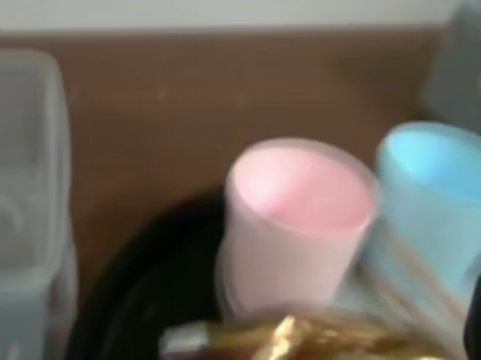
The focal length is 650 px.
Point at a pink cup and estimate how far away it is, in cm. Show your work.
Pixel: (301, 188)
Edge pixels: (226, 226), (367, 226)
Size in pixels = 367 − 226 = 141 px
Real size ≈ 7.3 cm
Depth = focal length × real size ÷ size in pixels = 650 × 7.3 ÷ 141 = 33.7 cm
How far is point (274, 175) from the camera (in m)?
0.371
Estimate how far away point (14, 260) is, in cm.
39.1
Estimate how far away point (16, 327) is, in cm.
27.1
